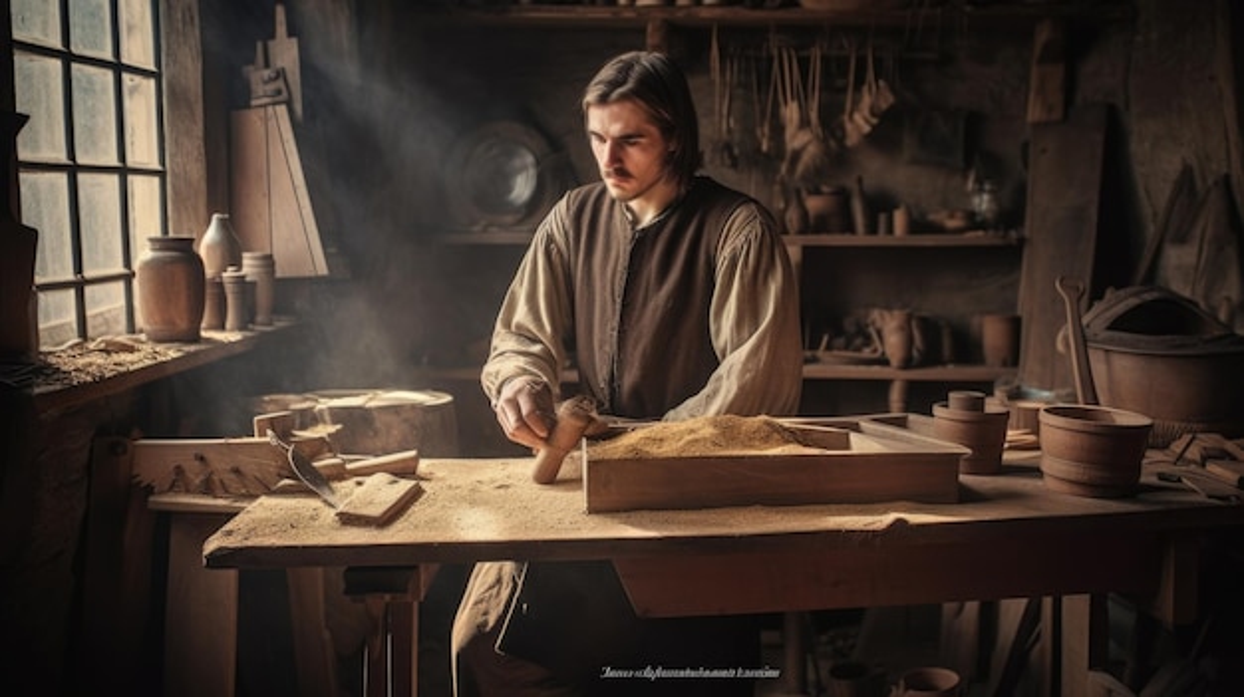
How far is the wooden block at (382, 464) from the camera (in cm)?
250.6
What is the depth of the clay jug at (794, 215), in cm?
524.2
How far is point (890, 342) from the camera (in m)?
5.189
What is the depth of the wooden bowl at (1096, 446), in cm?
226.4
